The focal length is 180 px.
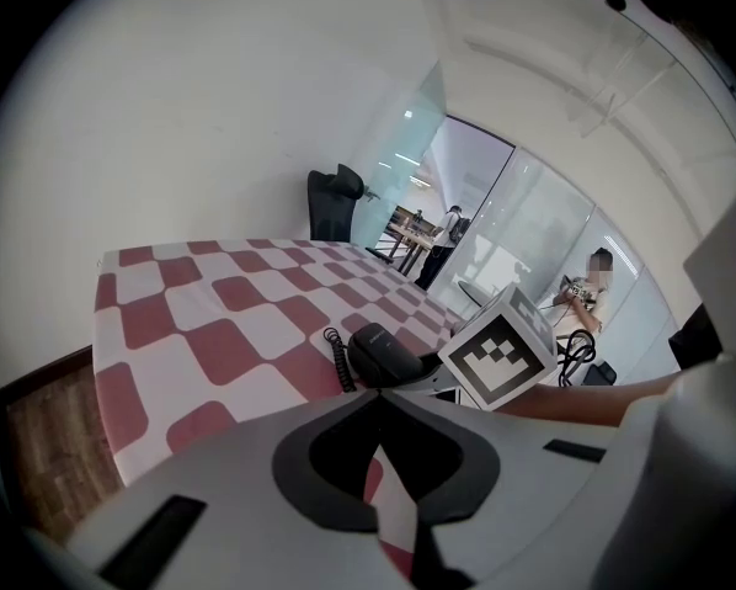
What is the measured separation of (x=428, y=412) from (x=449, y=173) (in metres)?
2.839

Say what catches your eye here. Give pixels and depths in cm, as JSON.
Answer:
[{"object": "phone", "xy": [384, 350], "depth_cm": 22.0}]

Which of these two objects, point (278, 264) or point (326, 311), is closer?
point (326, 311)

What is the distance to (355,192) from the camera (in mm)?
1206

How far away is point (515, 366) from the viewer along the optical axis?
0.104m

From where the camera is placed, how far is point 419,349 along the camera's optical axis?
1.175ft

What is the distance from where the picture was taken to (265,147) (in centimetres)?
69.3

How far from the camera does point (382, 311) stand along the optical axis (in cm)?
42.4

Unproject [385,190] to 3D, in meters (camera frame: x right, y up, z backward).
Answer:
(0.175, 1.082, -1.770)

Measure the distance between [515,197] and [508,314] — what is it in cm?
237.2

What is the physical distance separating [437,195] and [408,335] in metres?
2.936

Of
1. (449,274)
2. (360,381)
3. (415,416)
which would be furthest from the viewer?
(449,274)

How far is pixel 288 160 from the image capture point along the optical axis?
0.841m

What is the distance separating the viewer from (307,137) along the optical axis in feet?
2.687

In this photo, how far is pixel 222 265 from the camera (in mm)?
293

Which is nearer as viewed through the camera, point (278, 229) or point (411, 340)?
point (411, 340)

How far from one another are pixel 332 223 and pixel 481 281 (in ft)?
5.831

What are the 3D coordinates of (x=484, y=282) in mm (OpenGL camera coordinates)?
(1367, 150, -1963)
